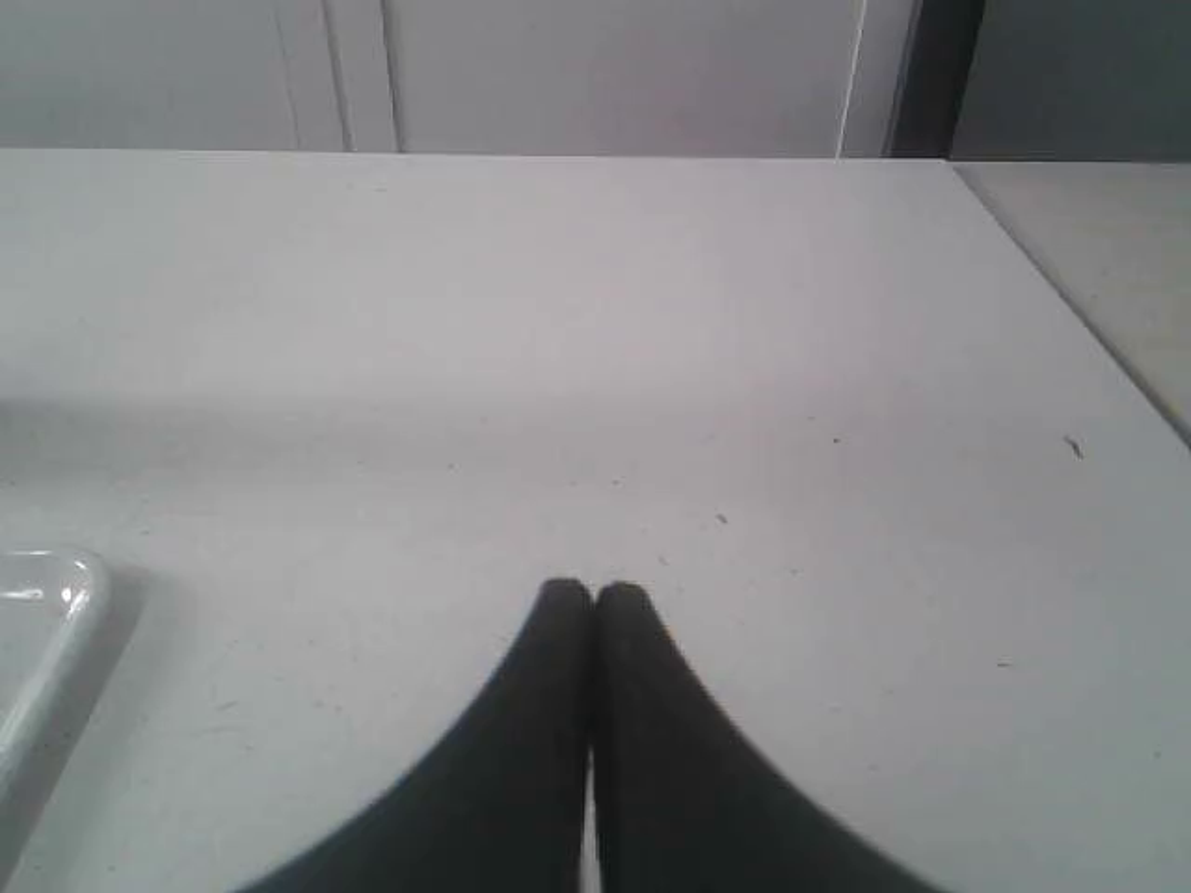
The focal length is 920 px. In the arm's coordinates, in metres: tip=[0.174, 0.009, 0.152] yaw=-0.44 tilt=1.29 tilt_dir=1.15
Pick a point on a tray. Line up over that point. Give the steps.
Tray: pixel (54, 596)
Where the gripper would land: below the image
Gap right in the image ≈ -0.195 m
Gap up in the image ≈ 0.146 m
Image right, in the arm's axes = (cos(yaw), sin(yaw)) = (cos(-0.44), sin(-0.44)) = (0.905, -0.426)
Image up, in the arm's axes = (-sin(yaw), cos(yaw)) = (0.426, 0.905)
Move = gap right * image right + gap up * image up = -0.195 * (0.905, -0.426) + 0.146 * (0.426, 0.905) = (-0.114, 0.215) m
New position = tip + move = (0.174, 0.009) + (-0.114, 0.215) = (0.060, 0.224) m
Distance to move = sqrt((-0.114)^2 + 0.215^2) = 0.243 m
Lined up already (within 0.02 m)? 0.243 >= 0.02, so no
